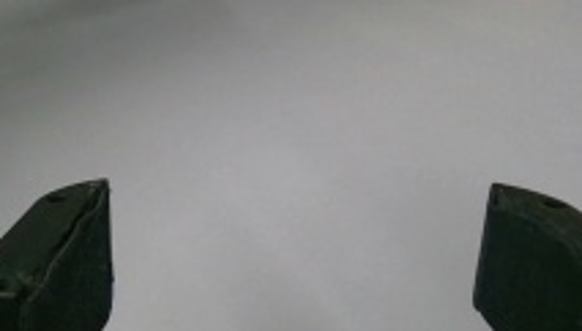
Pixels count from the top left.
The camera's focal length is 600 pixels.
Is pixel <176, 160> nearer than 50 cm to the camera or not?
Yes
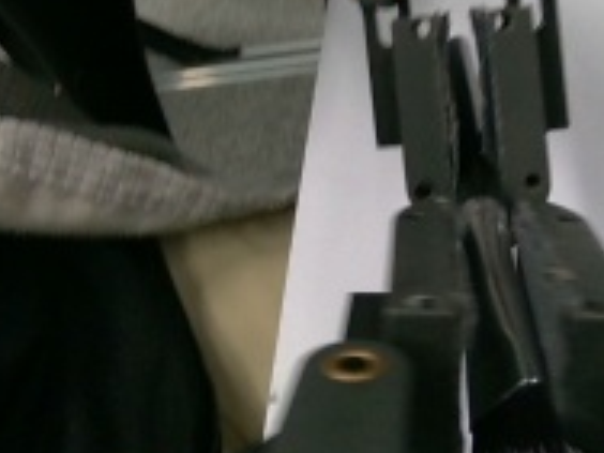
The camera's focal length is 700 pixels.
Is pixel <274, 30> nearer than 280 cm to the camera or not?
Yes
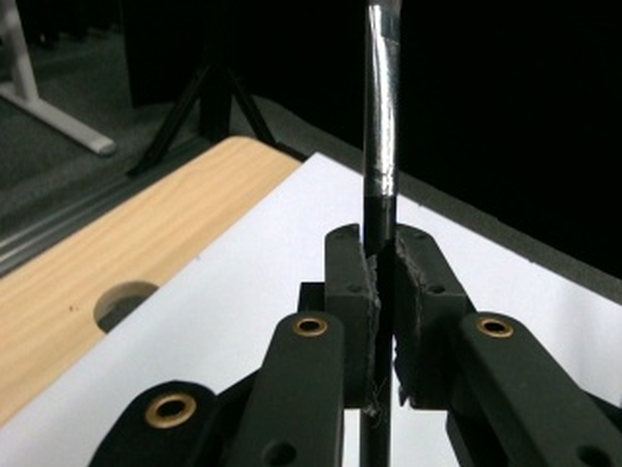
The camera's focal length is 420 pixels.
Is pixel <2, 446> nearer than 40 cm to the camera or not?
Yes
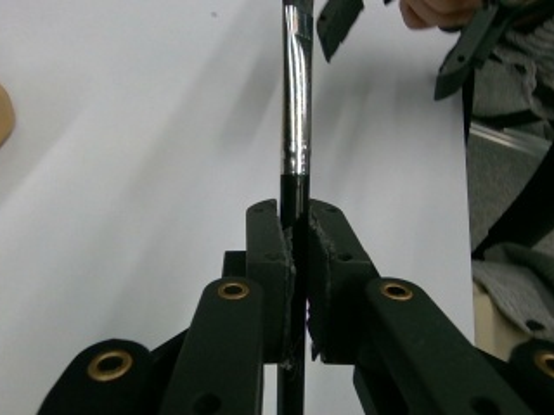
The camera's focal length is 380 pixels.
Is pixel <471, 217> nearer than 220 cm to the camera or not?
Yes
